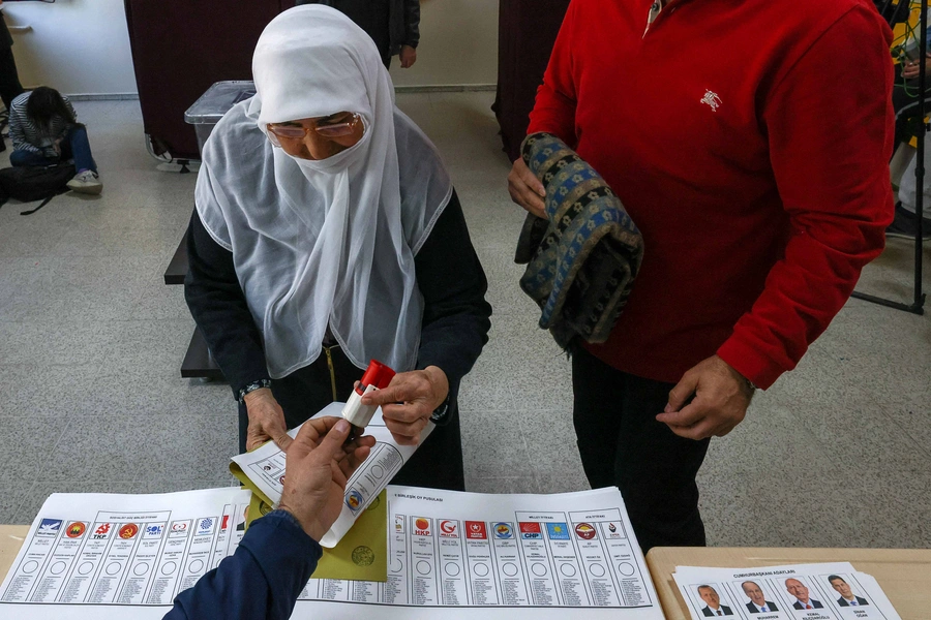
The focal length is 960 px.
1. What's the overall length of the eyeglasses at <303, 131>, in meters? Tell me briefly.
The estimated length of the eyeglasses at <303, 131> is 0.139 m.
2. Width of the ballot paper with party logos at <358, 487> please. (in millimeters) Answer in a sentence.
The width of the ballot paper with party logos at <358, 487> is 188 mm.
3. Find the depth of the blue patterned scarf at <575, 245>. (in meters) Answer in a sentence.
The distance between the lens and the blue patterned scarf at <575, 245> is 1.425 m.
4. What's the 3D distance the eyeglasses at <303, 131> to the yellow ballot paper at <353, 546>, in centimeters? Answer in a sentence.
distance from the eyeglasses at <303, 131> to the yellow ballot paper at <353, 546> is roughly 59.9 cm
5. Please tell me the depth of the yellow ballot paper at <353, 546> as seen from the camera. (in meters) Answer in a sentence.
From where the picture was taken, the yellow ballot paper at <353, 546> is about 1.276 m away.
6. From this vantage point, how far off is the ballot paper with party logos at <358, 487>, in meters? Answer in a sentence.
The distance between the lens and the ballot paper with party logos at <358, 487> is 1.323 m.
